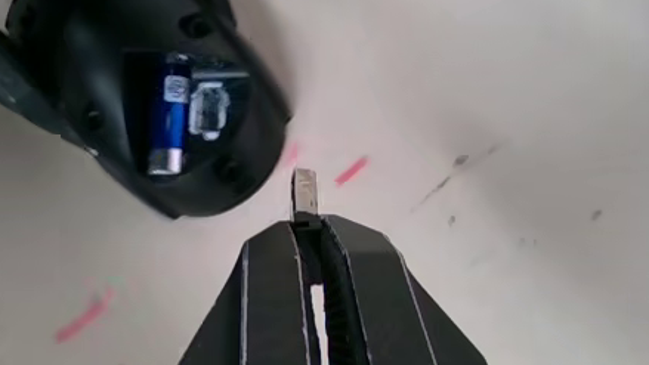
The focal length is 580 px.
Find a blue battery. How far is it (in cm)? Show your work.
Pixel: (169, 117)
Endpoints: (164, 175), (176, 54)
Apparent size = sqrt((176 - 164)^2 + (175 - 54)^2) = 122 px
Actual size ≈ 3.7 cm
Distance = focal length * actual size / apparent size = 580 * 3.7 / 122 = 17.6 cm
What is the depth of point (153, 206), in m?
0.191
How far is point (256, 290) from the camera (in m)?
0.072
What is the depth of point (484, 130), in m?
0.176
